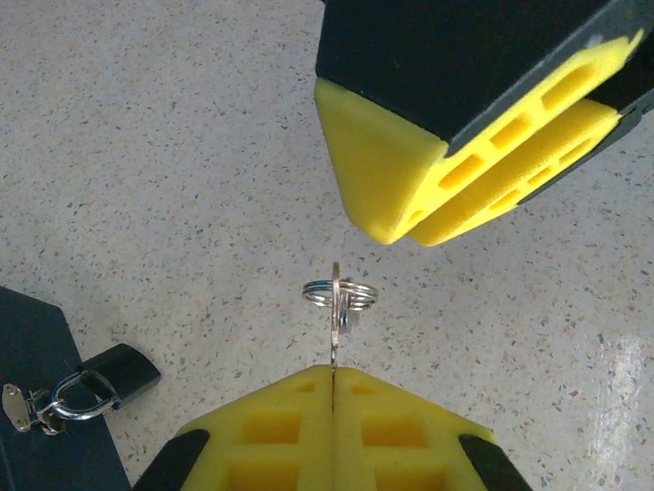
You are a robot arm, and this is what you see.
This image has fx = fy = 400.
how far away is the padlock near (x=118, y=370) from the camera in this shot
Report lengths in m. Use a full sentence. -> The padlock near (x=118, y=370) has a depth from the camera of 0.209m.
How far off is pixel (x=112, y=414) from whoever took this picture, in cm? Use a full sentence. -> Measured from the camera, pixel (x=112, y=414) is 22.2cm away.
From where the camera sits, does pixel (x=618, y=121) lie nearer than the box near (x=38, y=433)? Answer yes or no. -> Yes.
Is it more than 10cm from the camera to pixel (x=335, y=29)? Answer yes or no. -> No.
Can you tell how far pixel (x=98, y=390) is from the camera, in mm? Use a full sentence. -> The range from the camera to pixel (x=98, y=390) is 203mm.
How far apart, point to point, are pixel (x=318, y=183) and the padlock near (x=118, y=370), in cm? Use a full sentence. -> As the crow flies, pixel (x=318, y=183) to the padlock near (x=118, y=370) is 16.3cm.
